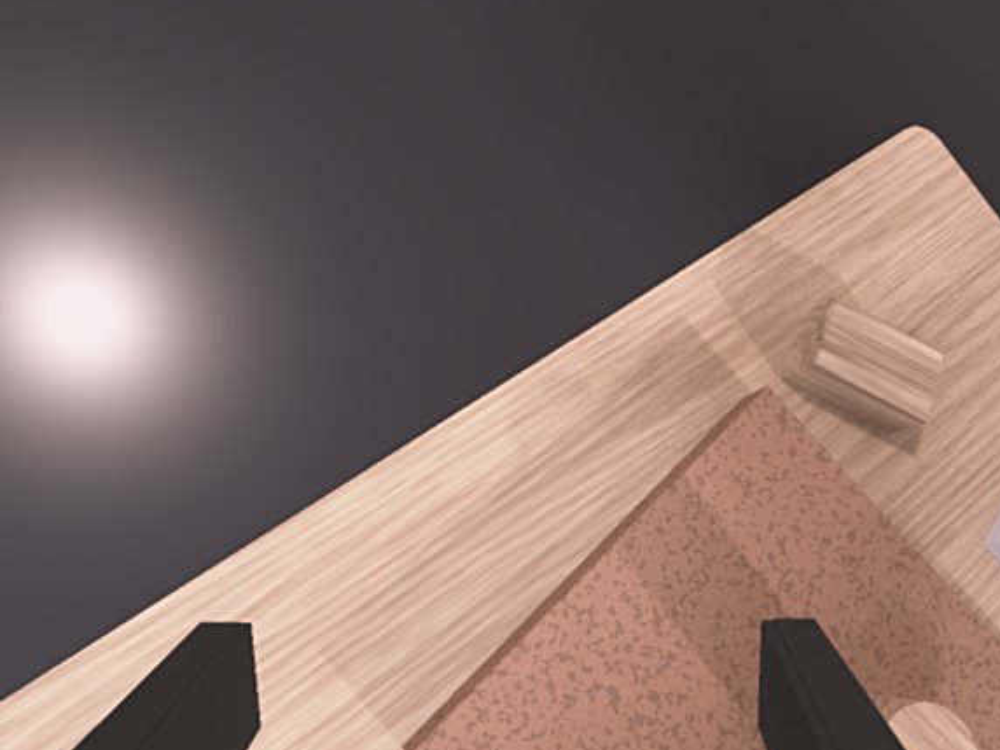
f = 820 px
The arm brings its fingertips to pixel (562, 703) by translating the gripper 0.6 cm right, 12.0 cm down and 17.8 cm forward.
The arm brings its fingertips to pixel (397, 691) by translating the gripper 5.9 cm left, 12.2 cm down and 18.7 cm forward.
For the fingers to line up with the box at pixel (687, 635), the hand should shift 5.7 cm right.
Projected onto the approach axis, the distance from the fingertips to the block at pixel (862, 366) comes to 27.7 cm.
